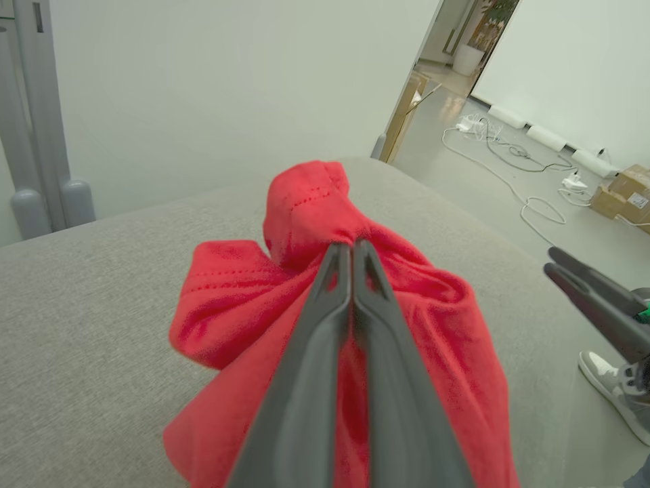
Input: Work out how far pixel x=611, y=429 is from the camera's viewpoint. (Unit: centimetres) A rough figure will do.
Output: about 72 cm
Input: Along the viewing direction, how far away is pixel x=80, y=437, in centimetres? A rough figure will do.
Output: about 20 cm
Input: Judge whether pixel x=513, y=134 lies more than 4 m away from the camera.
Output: nope
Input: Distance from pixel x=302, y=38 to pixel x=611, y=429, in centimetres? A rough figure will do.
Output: about 114 cm
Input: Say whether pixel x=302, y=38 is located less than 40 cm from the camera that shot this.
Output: nope
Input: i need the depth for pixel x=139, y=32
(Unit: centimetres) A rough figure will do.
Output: about 49 cm
